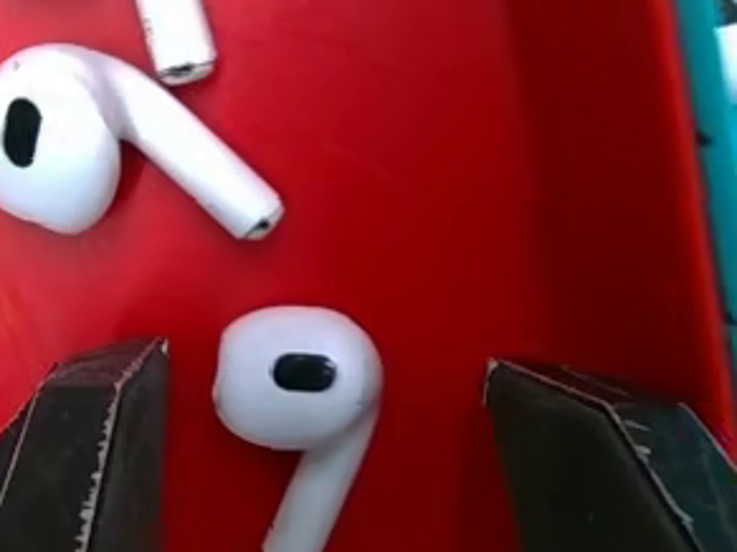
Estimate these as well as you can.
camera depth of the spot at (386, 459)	11.3 cm
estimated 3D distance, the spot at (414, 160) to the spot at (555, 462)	3.5 cm
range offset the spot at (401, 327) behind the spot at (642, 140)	2.1 cm
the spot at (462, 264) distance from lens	11.1 cm
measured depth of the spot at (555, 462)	9.5 cm
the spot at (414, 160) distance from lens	10.9 cm
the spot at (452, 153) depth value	11.0 cm
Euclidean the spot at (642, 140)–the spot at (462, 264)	2.8 cm
